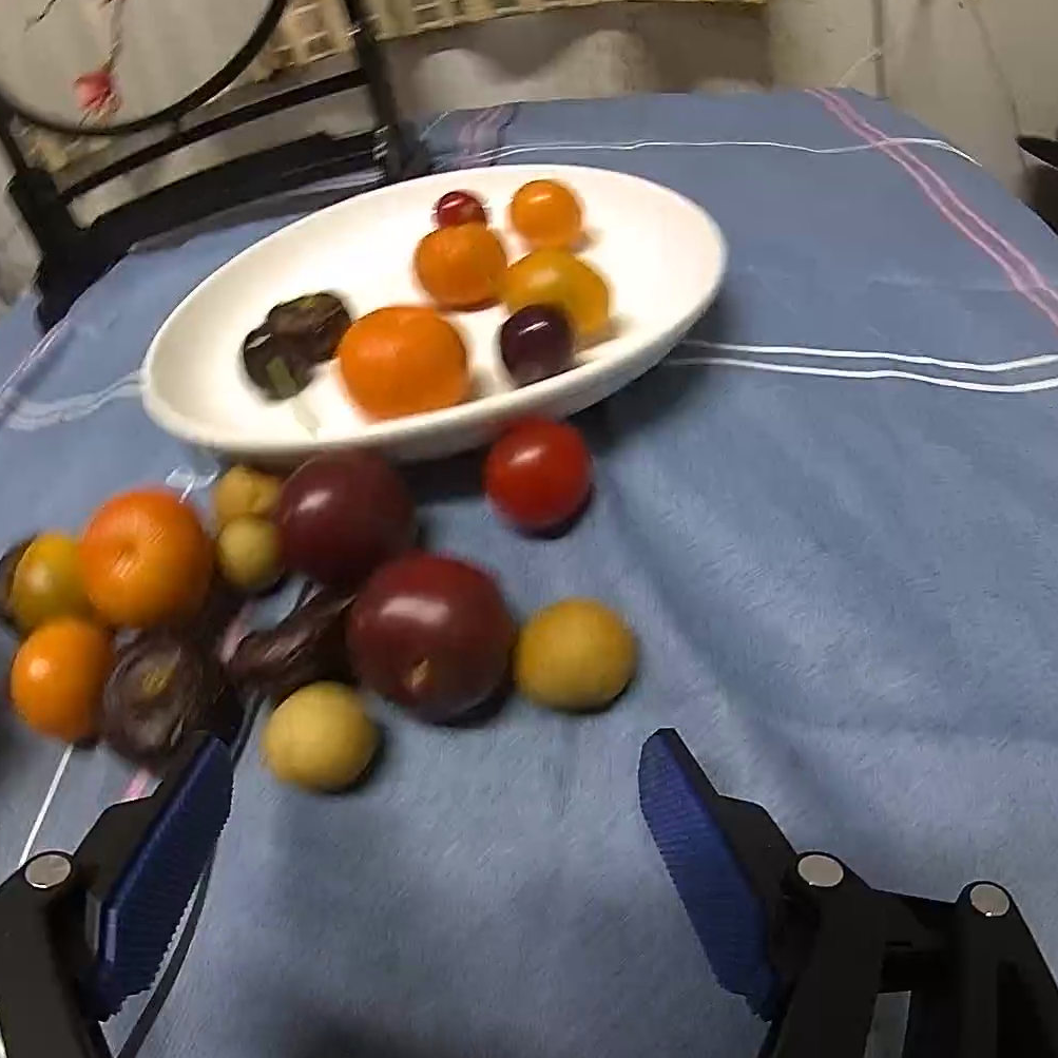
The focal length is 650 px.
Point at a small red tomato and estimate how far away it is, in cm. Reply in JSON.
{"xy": [541, 463], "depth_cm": 17.4}
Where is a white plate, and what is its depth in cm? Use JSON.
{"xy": [658, 253], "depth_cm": 25.3}
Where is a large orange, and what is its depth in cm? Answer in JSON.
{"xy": [61, 668], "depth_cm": 16.4}
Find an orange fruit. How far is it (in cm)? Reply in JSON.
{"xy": [143, 549], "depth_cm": 16.8}
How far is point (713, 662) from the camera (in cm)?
14.4
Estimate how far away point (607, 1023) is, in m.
0.102
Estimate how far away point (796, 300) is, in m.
0.234
